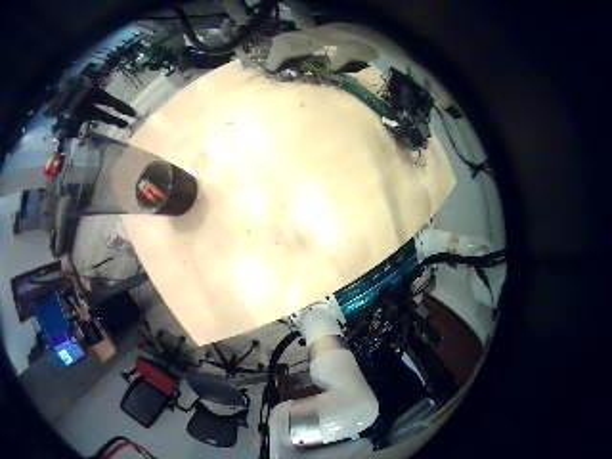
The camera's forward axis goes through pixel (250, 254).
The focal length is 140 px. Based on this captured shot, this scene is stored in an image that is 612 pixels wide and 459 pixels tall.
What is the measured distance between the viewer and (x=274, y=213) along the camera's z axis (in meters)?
0.30

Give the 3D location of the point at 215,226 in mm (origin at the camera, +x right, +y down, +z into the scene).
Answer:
(-80, -65, 327)

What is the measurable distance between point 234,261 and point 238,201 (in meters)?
0.14

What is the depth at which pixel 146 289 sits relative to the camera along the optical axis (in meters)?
1.42

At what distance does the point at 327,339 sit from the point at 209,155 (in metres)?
0.49

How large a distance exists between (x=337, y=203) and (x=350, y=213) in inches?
1.50

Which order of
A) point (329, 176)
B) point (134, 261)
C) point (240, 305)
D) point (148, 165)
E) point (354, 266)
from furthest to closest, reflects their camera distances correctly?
1. point (134, 261)
2. point (240, 305)
3. point (354, 266)
4. point (329, 176)
5. point (148, 165)

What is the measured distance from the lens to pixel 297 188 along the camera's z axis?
0.913ft

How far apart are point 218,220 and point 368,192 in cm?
35.4

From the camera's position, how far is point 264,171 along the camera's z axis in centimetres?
28.2

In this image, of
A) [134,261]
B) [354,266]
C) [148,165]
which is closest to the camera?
[148,165]

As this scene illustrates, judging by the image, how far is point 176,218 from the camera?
34.0cm

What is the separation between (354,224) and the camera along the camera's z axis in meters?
0.27

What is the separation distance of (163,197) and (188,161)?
153 mm

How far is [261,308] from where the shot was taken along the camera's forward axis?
351mm

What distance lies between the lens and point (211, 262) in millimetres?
348

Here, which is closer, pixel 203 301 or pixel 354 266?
pixel 354 266

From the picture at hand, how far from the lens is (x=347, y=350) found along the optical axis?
212mm

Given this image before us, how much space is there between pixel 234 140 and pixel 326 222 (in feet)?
0.92

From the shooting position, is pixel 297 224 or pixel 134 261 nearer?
pixel 297 224

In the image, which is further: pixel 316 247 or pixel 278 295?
pixel 278 295

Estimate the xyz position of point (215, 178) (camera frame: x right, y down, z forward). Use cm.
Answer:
(-7.9, -17.6, 30.4)

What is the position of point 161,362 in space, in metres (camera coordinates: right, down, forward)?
(-1.141, 1.412, 1.381)
